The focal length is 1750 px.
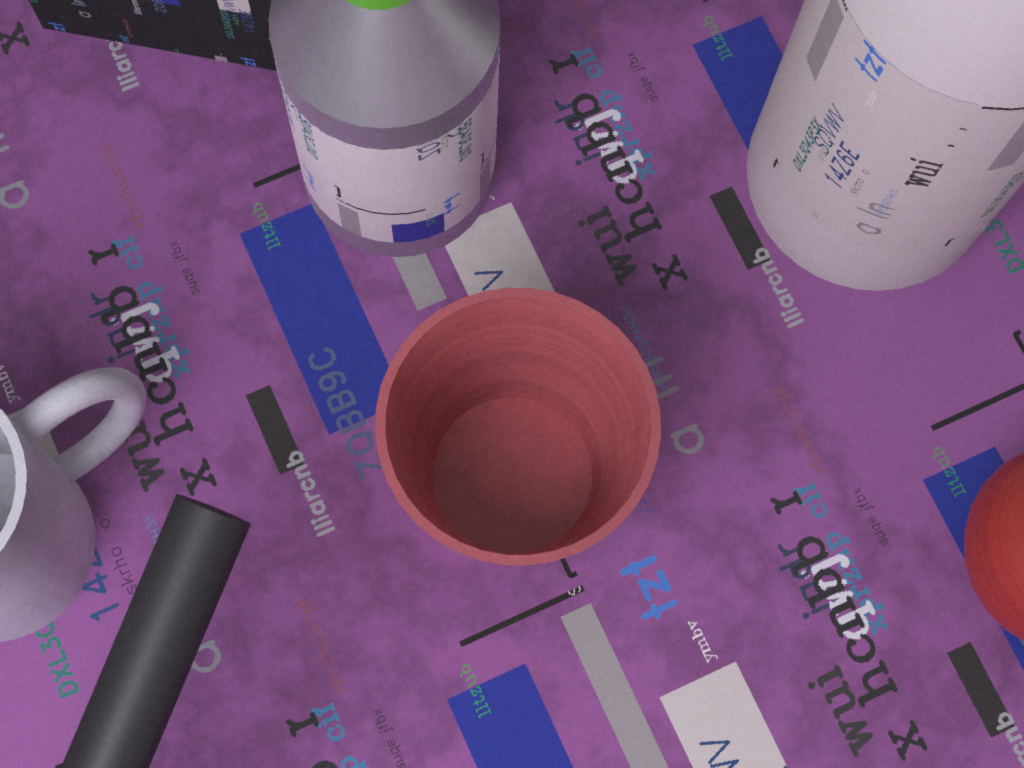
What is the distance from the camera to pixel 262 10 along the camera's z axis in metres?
0.584

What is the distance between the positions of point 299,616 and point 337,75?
0.185 meters

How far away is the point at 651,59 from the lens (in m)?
0.634

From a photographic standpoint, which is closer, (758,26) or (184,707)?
(184,707)

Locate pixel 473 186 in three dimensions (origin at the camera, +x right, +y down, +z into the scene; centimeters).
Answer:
(-1.3, -6.6, 58.2)

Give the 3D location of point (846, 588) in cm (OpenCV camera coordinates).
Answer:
(11.2, 6.9, 58.5)

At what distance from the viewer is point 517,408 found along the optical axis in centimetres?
59.5

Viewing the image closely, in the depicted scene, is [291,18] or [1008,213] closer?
[291,18]

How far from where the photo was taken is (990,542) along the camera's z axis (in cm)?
54.4

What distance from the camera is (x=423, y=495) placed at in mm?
557

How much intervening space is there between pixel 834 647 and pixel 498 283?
6.64 inches

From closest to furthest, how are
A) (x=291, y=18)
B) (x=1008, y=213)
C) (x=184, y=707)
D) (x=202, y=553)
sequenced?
(x=202, y=553) → (x=291, y=18) → (x=184, y=707) → (x=1008, y=213)

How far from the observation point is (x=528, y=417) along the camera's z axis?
59.4 cm

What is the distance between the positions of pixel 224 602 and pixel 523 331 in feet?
0.446

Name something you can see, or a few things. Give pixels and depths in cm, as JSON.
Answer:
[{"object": "cup", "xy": [518, 426], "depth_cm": 59.3}]

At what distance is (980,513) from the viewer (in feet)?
1.815

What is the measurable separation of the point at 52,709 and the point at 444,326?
0.182m

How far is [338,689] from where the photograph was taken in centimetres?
57.2
